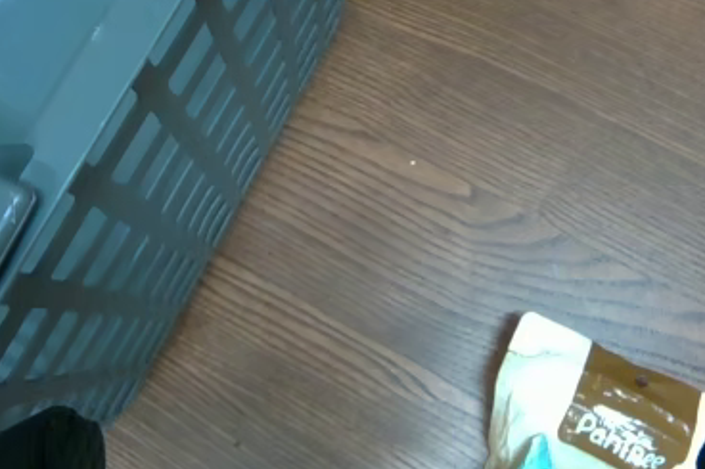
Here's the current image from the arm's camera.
[request] Pushing it away from the image centre, which direction does the grey slatted basket at x=56, y=35 go: left or right? Return JSON.
[reply] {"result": "left"}
[request] If a hook dragged the grey slatted basket at x=56, y=35 horizontally until it reached the nearer side edge of the picture, would it move left or right? Return JSON.
[reply] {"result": "left"}
